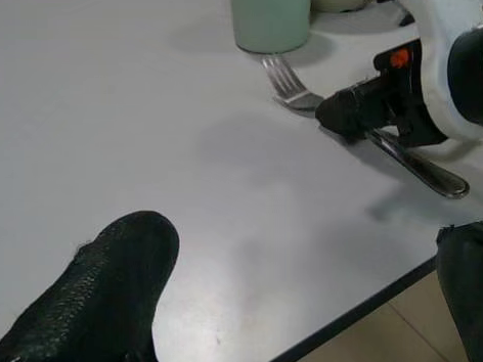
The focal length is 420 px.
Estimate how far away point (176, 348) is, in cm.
20.2
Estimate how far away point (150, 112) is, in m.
0.34
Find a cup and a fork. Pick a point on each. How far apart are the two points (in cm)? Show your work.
Cup: pixel (268, 0), depth ≈ 35.5 cm
Fork: pixel (293, 84), depth ≈ 35.0 cm
Gap in the image plane ≈ 7.7 cm
Depth gap = 35.5 − 35.0 = 0.5 cm
Total distance = √(gap in the image plane² + depth gap²) = √(7.7² + 0.5²) = 7.7 cm
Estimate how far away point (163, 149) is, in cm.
30.3
